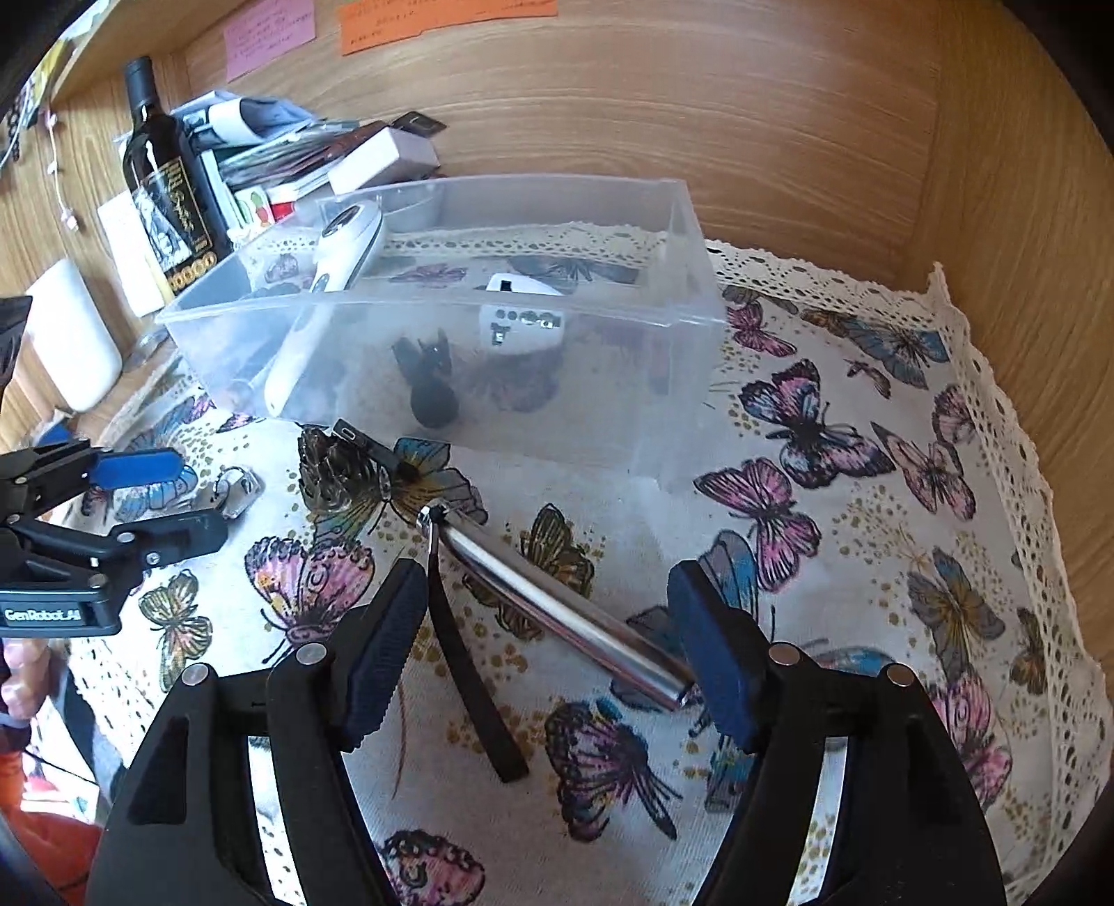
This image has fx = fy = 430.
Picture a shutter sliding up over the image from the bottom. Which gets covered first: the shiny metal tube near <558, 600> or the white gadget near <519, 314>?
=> The shiny metal tube
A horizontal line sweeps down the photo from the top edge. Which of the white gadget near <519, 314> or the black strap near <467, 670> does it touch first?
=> The white gadget
